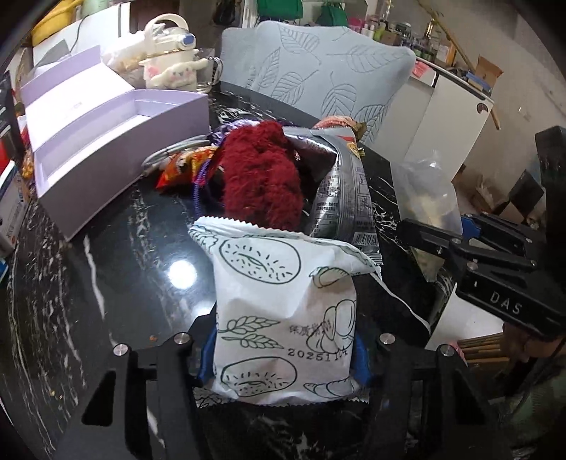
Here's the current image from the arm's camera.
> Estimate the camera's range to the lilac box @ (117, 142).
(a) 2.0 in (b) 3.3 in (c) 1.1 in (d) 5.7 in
d
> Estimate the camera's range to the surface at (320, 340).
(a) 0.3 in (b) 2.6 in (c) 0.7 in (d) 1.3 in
b
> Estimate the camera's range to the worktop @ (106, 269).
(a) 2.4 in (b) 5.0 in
b
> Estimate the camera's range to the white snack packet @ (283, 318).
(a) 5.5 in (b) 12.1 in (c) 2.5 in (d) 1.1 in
c
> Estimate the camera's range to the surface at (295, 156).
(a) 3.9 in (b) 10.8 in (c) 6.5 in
c
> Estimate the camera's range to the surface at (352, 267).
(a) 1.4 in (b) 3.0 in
b
